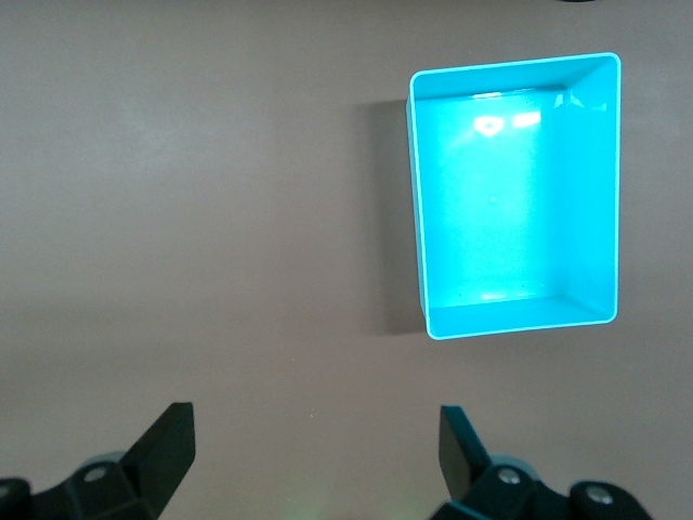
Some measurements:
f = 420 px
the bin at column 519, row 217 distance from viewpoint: 603 millimetres.
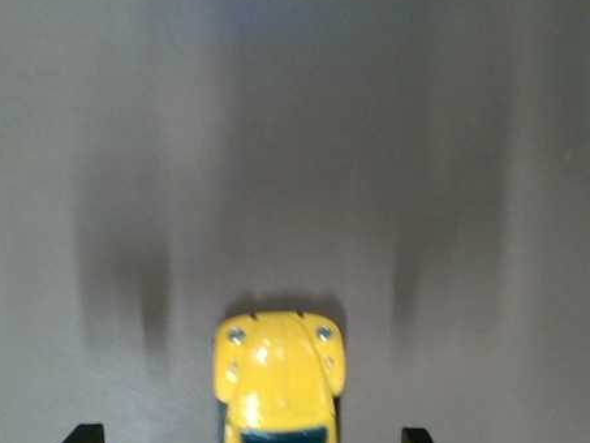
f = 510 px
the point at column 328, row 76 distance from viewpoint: 186 millimetres.
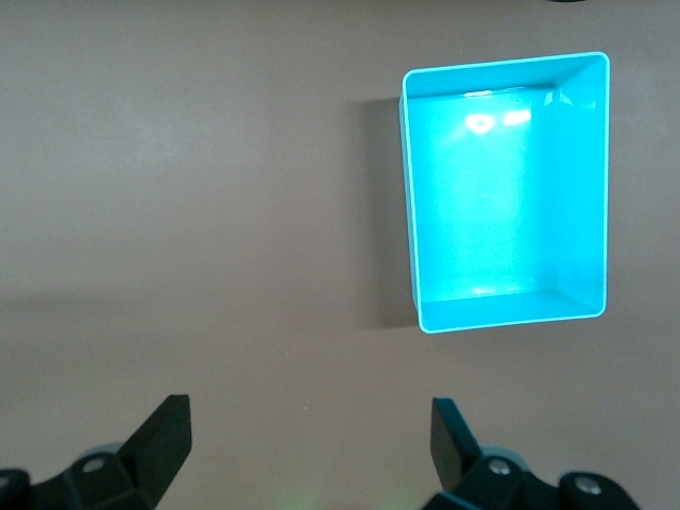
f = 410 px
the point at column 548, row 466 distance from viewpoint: 675 millimetres.
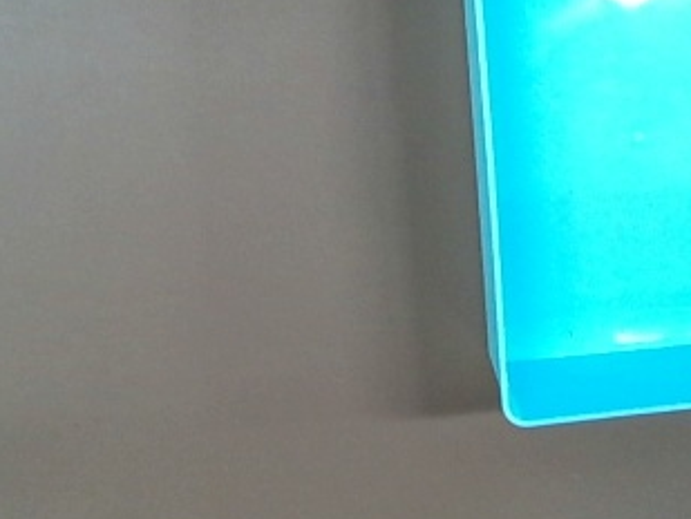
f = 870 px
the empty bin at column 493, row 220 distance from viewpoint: 510 millimetres.
